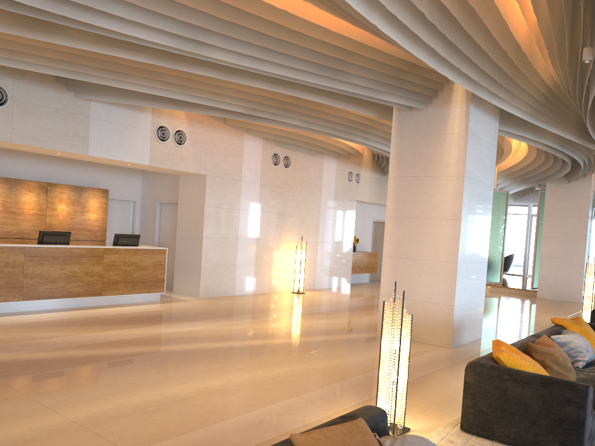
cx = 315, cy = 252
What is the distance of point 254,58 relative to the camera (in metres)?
6.26

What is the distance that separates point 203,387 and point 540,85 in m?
6.24

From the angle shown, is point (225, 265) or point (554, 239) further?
point (554, 239)

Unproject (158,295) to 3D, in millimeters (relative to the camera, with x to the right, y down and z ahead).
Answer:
(-3079, 838, 10143)

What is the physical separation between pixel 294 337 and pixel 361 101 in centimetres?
381

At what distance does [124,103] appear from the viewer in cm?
918

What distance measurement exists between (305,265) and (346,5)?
9.40m

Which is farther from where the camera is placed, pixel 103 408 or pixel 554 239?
pixel 554 239

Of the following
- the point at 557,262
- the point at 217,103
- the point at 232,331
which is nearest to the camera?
the point at 232,331

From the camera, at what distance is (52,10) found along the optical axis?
4.96m

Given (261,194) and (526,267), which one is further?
(526,267)

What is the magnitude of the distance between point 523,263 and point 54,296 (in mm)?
20377

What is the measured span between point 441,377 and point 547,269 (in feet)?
37.1

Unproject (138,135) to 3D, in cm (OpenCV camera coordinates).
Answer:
(-325, -215, 946)

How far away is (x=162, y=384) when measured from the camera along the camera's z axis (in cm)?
494

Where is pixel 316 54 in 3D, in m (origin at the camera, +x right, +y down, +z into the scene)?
(0.01, -2.47, 6.42)

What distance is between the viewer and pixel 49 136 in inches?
323

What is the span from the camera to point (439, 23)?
515cm

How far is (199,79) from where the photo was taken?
7870 mm

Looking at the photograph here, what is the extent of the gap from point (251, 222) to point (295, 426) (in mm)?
8238

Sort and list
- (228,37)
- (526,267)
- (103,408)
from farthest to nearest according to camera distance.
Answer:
(526,267) → (228,37) → (103,408)

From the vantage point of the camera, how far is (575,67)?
7490 mm

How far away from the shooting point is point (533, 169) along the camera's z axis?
15.2 meters
